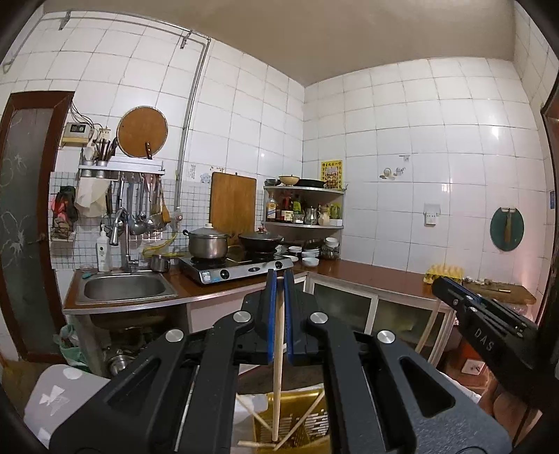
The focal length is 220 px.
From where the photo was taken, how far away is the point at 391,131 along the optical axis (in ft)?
5.370

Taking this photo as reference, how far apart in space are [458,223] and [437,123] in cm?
84.7

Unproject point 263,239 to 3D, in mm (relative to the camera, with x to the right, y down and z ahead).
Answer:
(-108, 113, 1440)

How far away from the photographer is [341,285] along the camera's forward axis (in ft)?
4.481

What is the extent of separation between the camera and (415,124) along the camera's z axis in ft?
4.820

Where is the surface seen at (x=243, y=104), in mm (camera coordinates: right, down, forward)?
(-325, -1067, 1739)

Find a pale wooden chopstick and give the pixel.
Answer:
[278, 367]

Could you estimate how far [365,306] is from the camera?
124.9cm

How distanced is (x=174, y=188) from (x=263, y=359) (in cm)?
152.8

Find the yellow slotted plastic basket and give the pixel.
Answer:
[295,416]

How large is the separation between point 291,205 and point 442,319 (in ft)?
5.103

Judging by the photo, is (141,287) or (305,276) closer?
(141,287)

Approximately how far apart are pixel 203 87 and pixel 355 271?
190.8cm

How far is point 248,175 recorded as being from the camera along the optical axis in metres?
1.850

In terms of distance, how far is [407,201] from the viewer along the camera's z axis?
1.575m

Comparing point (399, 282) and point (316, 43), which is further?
point (316, 43)

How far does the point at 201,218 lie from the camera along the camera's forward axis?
1.555 m

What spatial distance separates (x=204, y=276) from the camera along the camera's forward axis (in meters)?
1.049

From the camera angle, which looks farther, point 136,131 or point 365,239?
point 365,239
